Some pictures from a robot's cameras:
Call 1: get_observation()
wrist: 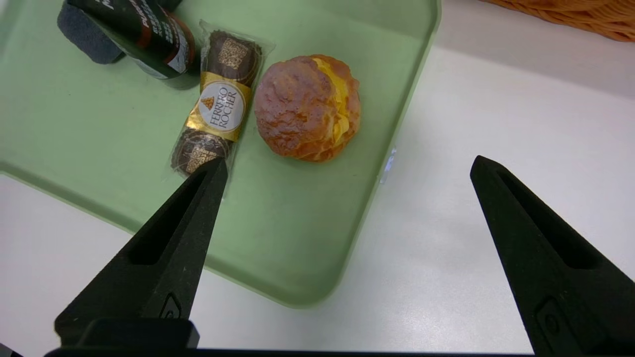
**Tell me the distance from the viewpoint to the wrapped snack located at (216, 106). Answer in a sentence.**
The camera is separated from the wrapped snack located at (216, 106) by 23.3 centimeters.

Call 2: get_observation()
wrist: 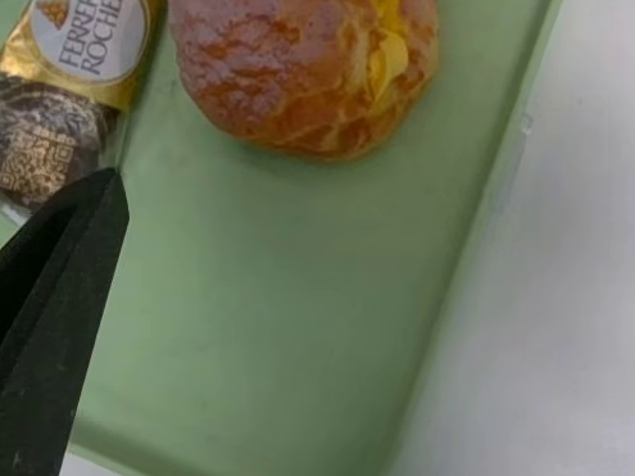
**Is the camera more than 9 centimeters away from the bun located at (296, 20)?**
yes

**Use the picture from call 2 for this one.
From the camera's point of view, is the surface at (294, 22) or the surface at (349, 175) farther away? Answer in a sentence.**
For the surface at (349, 175) versus the surface at (294, 22), the deeper object is the surface at (349, 175).

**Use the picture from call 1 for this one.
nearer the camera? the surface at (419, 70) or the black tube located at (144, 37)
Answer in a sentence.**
Measured from the camera, the closer of the surface at (419, 70) and the black tube located at (144, 37) is the black tube located at (144, 37).

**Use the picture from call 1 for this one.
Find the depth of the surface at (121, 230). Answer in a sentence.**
In camera coordinates, the surface at (121, 230) has a depth of 27.5 centimeters.

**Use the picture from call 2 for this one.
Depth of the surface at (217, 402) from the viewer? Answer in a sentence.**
In camera coordinates, the surface at (217, 402) has a depth of 25.5 centimeters.

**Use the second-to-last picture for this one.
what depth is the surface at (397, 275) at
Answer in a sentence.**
The surface at (397, 275) appears at a camera distance of 23.9 centimeters.

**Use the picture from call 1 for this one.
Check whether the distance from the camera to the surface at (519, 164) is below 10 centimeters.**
no

